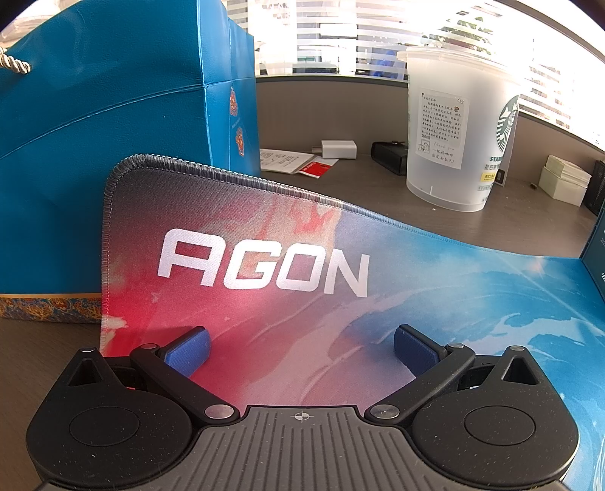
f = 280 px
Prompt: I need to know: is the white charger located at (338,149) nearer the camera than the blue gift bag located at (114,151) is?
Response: no

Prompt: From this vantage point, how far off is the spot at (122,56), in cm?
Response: 7.0

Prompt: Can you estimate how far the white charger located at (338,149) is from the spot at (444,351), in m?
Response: 0.374

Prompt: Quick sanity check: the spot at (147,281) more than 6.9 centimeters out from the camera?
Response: yes

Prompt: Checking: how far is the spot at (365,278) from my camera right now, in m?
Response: 0.182

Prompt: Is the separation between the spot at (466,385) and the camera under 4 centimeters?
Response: no

